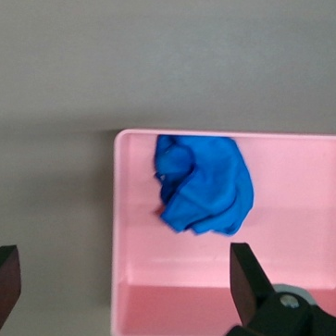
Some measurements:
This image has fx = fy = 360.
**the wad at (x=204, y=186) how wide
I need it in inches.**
The wad at (x=204, y=186): about 4.7 in.

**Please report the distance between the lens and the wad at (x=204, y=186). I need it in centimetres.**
Estimated at 44.5 cm.

